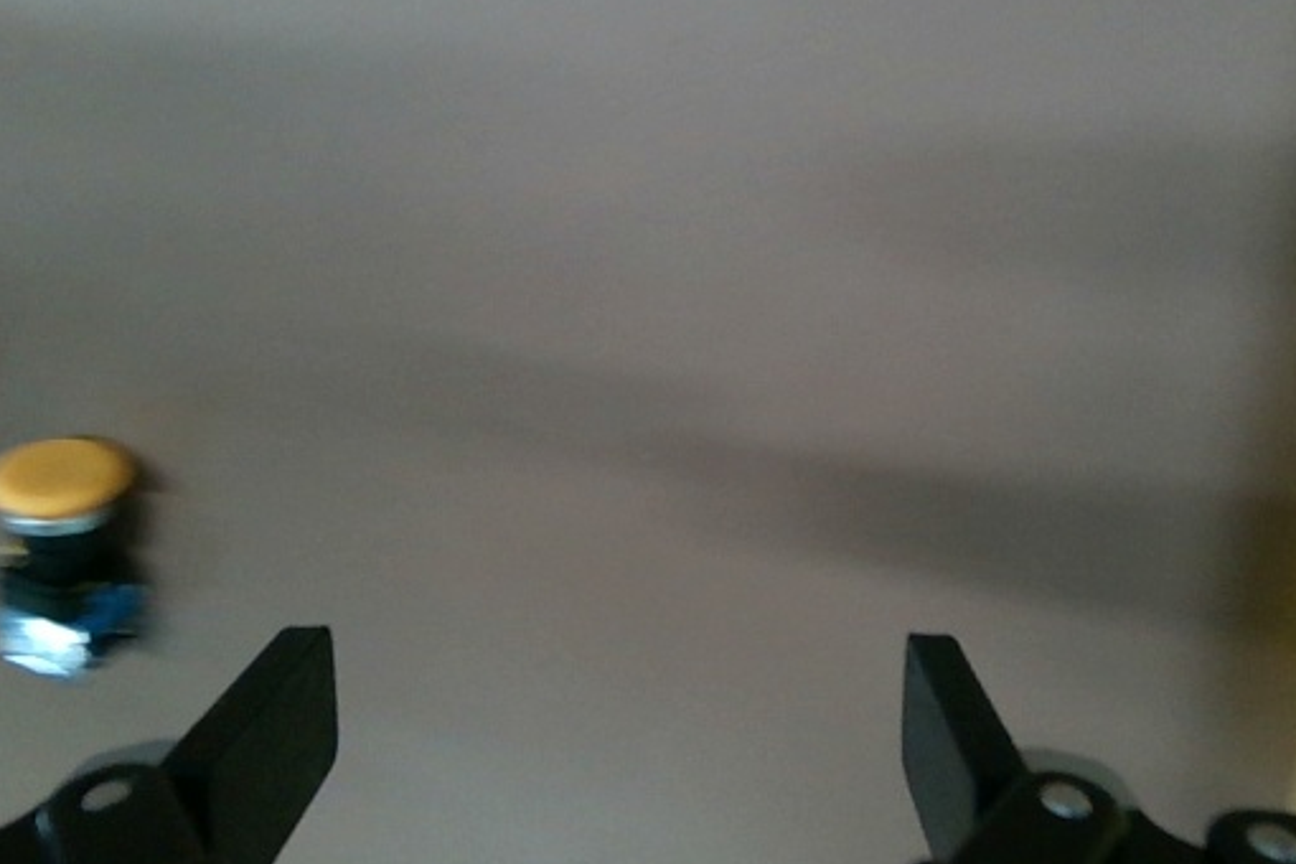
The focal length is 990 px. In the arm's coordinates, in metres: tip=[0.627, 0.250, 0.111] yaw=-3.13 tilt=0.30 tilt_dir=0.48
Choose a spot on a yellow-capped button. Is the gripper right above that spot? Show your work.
Yellow-capped button: at (52, 479)
Where the gripper would land: (759, 416)
Error right in the picture: about -0.233 m
Error up in the picture: about -0.037 m
Picture right, in the arm's axes = (cos(yaw), sin(yaw)) = (cos(-3.13), sin(-3.13)) = (-1.000, -0.012)
Picture up, in the arm's axes = (-sin(yaw), cos(yaw)) = (0.012, -1.000)
Move = error right * picture right + error up * picture up = -0.233 * (-1.000, -0.012) + (-0.037) * (0.012, -1.000) = (0.233, 0.040) m
Goal = tip + move = (0.627, 0.250) + (0.233, 0.040) = (0.860, 0.290) m
Length of the move = sqrt(0.233^2 + 0.040^2) = 0.236 m
Lined up (within 0.02 m)? 0.236 >= 0.02, so no
